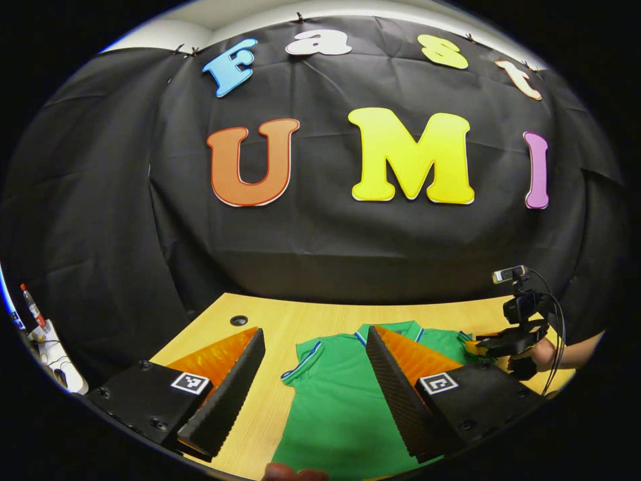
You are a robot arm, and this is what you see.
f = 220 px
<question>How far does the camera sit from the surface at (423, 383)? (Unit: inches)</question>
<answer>roughly 2.5in</answer>
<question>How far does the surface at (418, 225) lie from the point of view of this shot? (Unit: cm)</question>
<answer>roughly 50.7cm</answer>
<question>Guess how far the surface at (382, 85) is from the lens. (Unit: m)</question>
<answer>roughly 0.421m</answer>
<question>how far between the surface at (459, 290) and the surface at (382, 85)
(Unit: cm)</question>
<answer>roughly 71.7cm</answer>
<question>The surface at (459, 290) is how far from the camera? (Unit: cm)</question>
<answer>roughly 54.7cm</answer>
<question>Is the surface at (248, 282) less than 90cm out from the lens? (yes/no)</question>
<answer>yes</answer>
